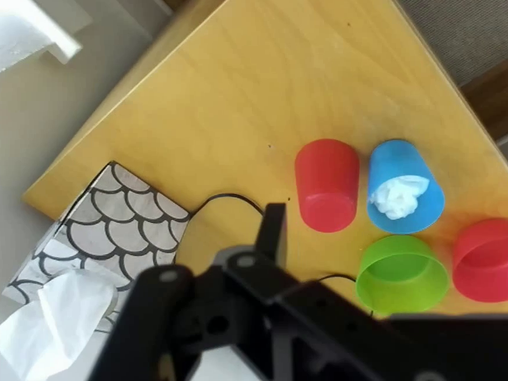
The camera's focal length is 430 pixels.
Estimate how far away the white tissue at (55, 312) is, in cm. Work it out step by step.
True span ≈ 6.3 cm
Opposite edges: (37, 293), (85, 345)
Span in the image = √((85 − 37)² + (345 − 293)²) = 71 px
Depth = focal length × true span ÷ span in the image = 430 × 6.3 ÷ 71 = 38.2 cm
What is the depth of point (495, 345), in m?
0.087
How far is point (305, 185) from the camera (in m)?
0.430
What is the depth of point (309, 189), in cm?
42.1
